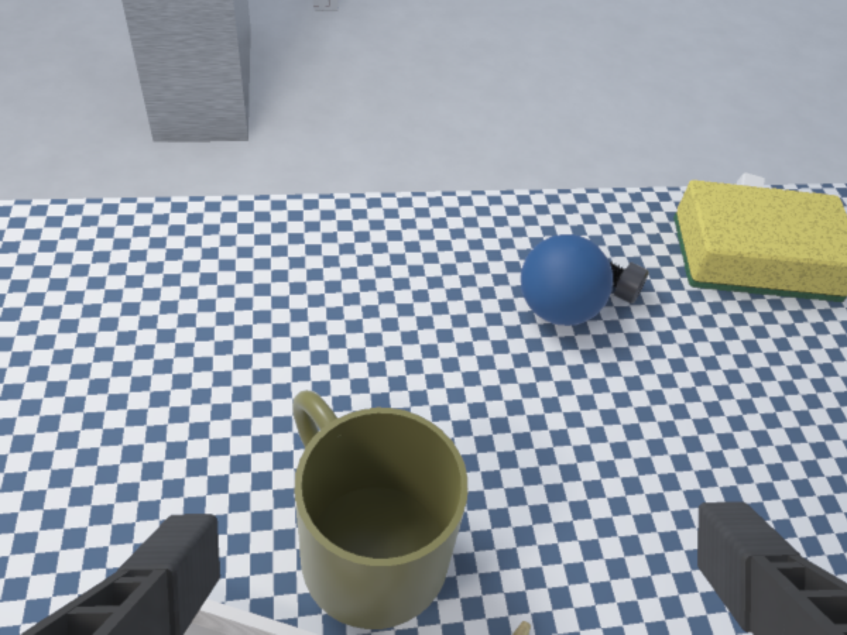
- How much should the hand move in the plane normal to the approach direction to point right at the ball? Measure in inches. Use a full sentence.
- To face the ball head-on, the hand should translate 2.6 in right and 1.1 in up.
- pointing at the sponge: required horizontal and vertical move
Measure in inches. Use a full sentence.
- For the TCP to aim directly at the sponge, the required in-plane correction is 8.2 in right and 1.9 in up.
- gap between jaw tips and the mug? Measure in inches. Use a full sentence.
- Distance from the claw tips to the mug is estimated at 10.1 in.
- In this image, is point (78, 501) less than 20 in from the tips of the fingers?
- yep
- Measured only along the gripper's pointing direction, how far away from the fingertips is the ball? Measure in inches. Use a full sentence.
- The along-axis distance from the fingertips to the ball works out to 12.2 in.
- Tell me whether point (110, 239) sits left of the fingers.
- yep
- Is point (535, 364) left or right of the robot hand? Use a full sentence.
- Measured against the claw, point (535, 364) lies right.
